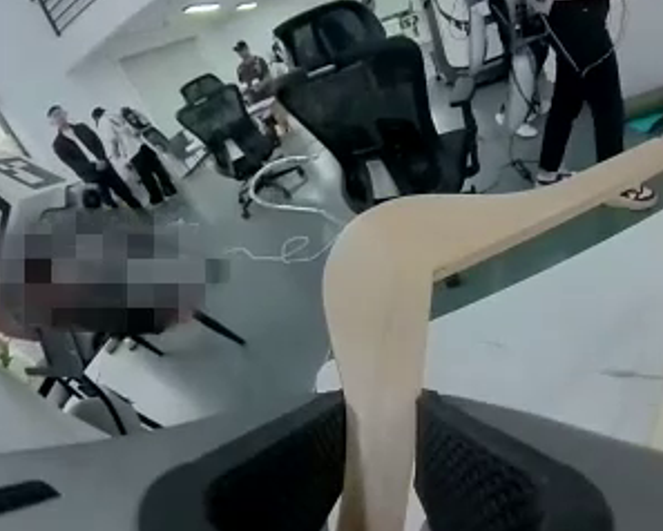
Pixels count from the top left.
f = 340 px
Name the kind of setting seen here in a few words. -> An indoor office or lab
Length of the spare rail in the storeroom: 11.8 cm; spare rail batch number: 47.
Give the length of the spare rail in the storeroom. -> The spare rail in the storeroom is 11.8 cm long.
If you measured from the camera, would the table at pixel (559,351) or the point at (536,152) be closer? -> The table at pixel (559,351)
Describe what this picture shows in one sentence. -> A gripper holds a smooth, curved piece of pale wood in a room with black mesh chairs and several people in the background.
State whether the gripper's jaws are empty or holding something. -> The jaws are holding a pale wooden object.
